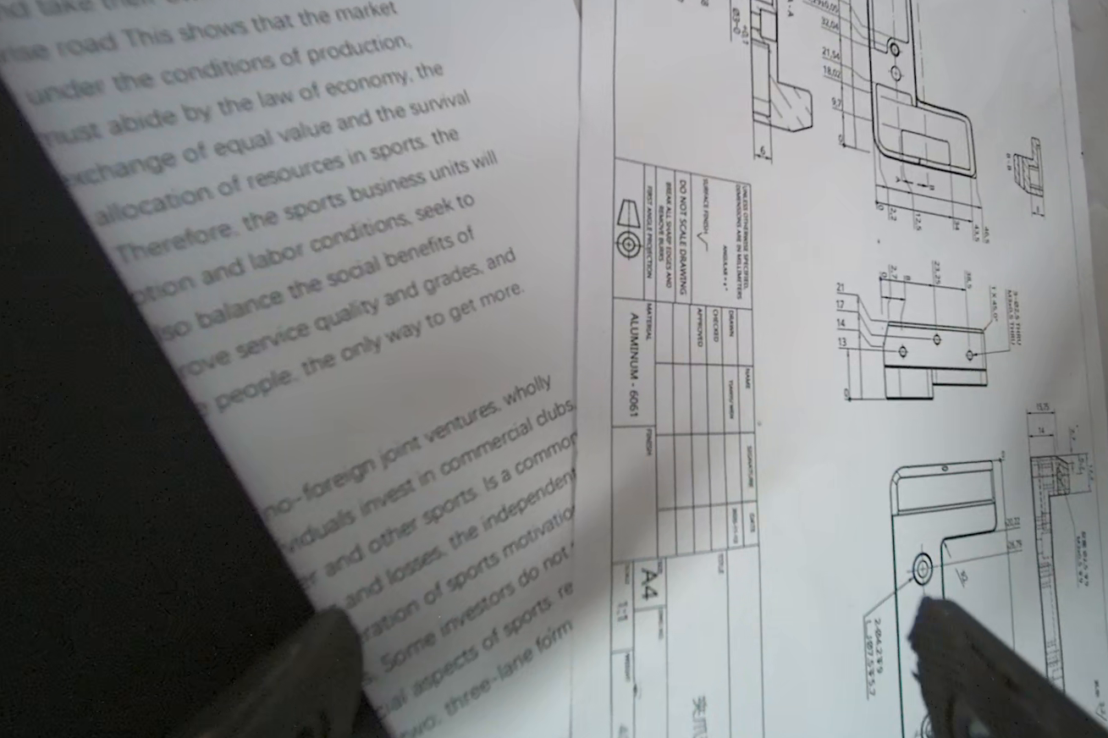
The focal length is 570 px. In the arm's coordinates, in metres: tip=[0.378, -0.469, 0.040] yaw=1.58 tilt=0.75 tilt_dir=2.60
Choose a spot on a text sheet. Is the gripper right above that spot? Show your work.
Text sheet: at (324, 135)
Where the gripper would land: (576, 603)
Error right in the picture ≈ -0.051 m
Error up in the picture ≈ 0.083 m
Picture right, in the arm's axes = (cos(yaw), sin(yaw)) = (cos(1.58), sin(1.58)) = (-0.009, 1.000)
Picture up, in the arm's axes = (-sin(yaw), cos(yaw)) = (-1.000, -0.009)
Move = error right * picture right + error up * picture up = -0.051 * (-0.009, 1.000) + 0.083 * (-1.000, -0.009) = (-0.083, -0.052) m
Target = tip + move = (0.378, -0.469) + (-0.083, -0.052) = (0.295, -0.521) m
Distance to move = sqrt((-0.083)^2 + (-0.052)^2) = 0.098 m
Lined up (within 0.02 m)? 0.098 >= 0.02, so no
